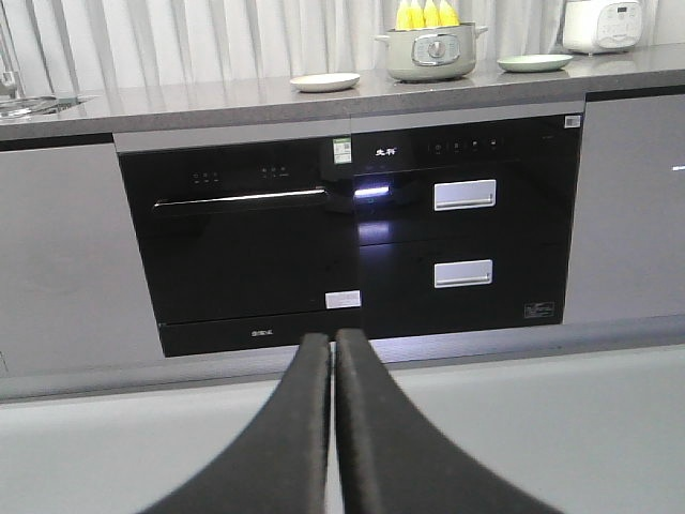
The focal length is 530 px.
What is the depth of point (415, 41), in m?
1.343
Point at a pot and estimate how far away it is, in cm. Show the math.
Location: (436, 53)
Edges: (430, 28), (435, 79)
Apparent size = sqrt((435 - 430)^2 + (79 - 28)^2) = 51 px
Physical size: about 12.5 cm
Distance = focal length * physical size / apparent size = 530 * 12.5 / 51 = 129.9 cm
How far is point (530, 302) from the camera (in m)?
1.531
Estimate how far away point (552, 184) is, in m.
1.389
